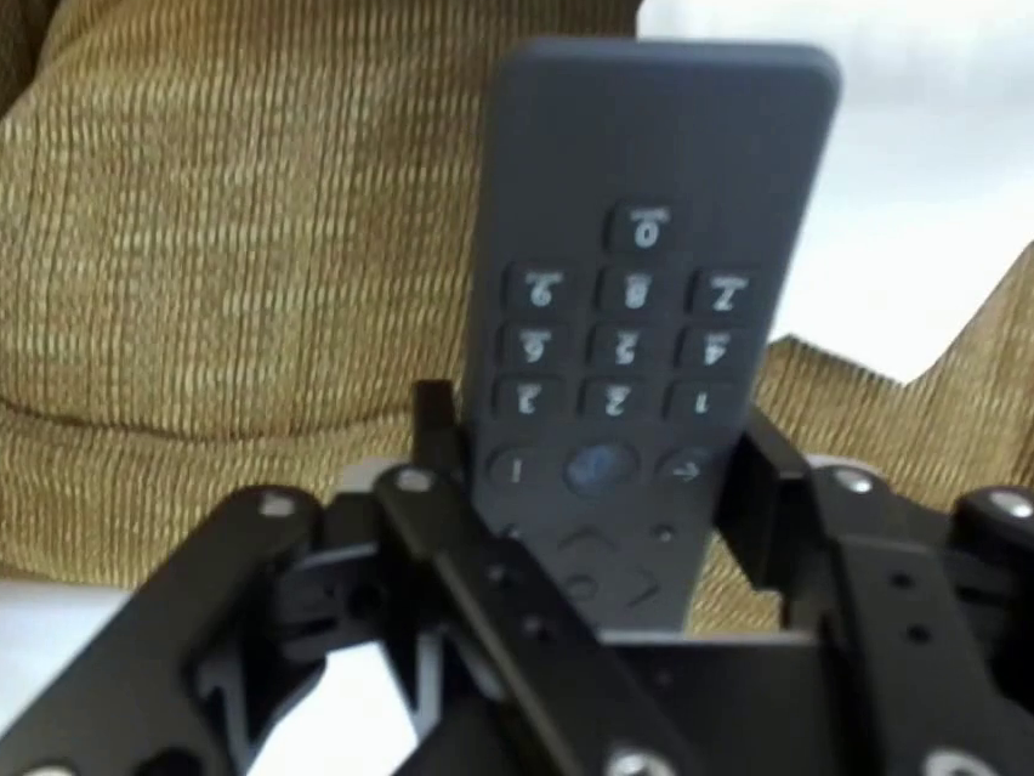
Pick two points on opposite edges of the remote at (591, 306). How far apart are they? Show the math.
Actual size ≈ 4.6 cm
Endpoints: (474, 273), (762, 355)
Size in pixels = √((762 − 474)² + (355 − 273)²) = 299 px
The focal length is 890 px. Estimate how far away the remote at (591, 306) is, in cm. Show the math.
Distance from the camera = focal length × actual size / size in pixels = 890 × 4.6 / 299 = 13.7 cm
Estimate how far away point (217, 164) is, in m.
0.28
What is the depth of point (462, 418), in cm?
14.5
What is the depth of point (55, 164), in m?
0.28
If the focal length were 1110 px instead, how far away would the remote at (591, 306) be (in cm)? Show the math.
Distance from the camera = focal length × actual size / size in pixels = 1110 × 4.6 / 299 = 17.1 cm
